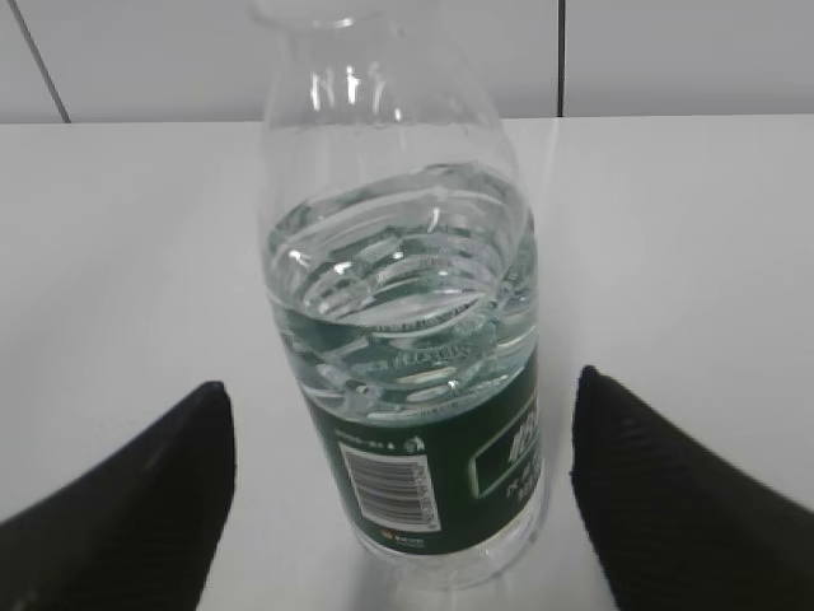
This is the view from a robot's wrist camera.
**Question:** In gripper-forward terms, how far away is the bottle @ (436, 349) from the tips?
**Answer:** Estimated 0.8 cm.

